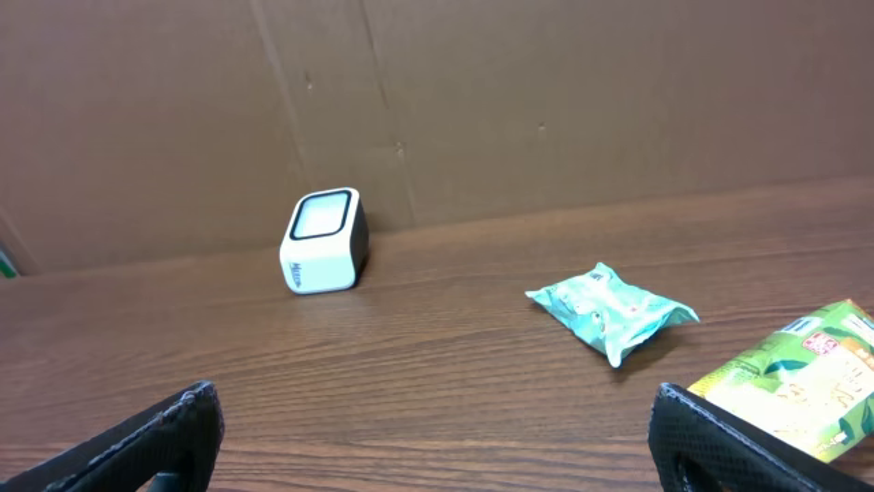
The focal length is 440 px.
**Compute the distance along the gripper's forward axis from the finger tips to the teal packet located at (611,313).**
That'd be 22.4 centimeters.

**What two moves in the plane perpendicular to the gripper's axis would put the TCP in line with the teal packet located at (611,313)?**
Move 13.9 centimeters right and 12.4 centimeters down.

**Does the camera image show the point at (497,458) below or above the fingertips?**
The point at (497,458) appears below the fingertips in the camera image.

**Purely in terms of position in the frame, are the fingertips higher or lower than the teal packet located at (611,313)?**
The fingertips are lower in the frame.

